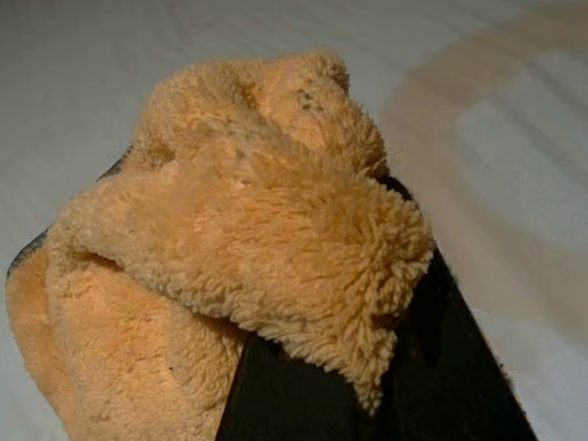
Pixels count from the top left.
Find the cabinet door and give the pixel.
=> cabinet door not visible
Kindly provide the distance between pixel (443, 413) and pixel (519, 273). I need it in cm. Round it.
=> 11
How far back from the lens is the orange-yellow fluffy cloth near (221, 238)? I need it in cm. Round it.
=> 9
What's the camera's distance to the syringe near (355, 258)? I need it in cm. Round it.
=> no syringe visible
